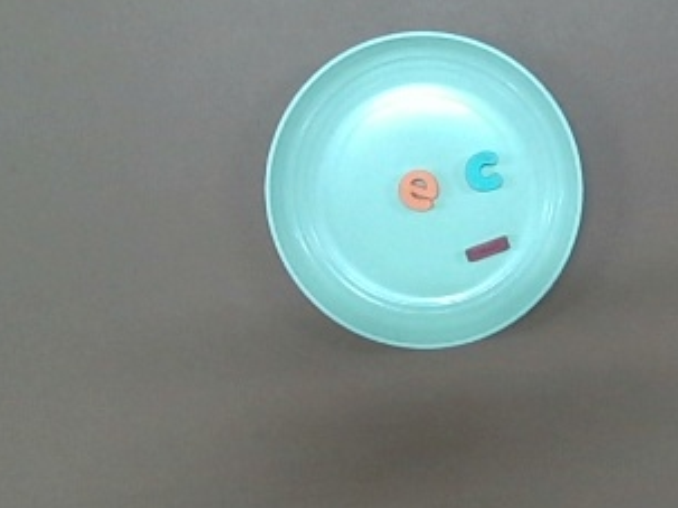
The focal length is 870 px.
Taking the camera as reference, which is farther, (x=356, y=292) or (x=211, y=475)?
(x=211, y=475)

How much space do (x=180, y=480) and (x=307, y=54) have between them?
11.73 inches

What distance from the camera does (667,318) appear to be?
551 mm

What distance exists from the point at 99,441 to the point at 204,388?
8.2 centimetres

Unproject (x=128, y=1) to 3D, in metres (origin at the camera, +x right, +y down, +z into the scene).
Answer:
(-0.131, -0.160, 0.563)

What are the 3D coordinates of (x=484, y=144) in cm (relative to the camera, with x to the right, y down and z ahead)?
(9.3, -7.0, 54.3)

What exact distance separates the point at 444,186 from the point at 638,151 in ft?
0.418

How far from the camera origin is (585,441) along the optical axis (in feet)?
1.873

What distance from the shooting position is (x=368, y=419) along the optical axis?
0.587 meters

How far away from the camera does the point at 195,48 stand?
56.3 centimetres

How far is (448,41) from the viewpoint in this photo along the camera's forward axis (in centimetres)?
52.0

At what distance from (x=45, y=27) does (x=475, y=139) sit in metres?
0.281

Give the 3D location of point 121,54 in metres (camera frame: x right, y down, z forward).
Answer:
(-0.136, -0.127, 0.569)

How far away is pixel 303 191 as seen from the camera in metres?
0.556

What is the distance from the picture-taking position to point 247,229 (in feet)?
1.893

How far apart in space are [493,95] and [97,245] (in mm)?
275

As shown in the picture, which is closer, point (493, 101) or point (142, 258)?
point (493, 101)

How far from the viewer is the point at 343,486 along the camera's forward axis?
23.48 inches

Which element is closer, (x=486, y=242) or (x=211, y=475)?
(x=486, y=242)

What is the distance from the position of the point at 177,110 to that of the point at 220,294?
0.399 feet

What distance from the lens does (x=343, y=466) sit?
594mm
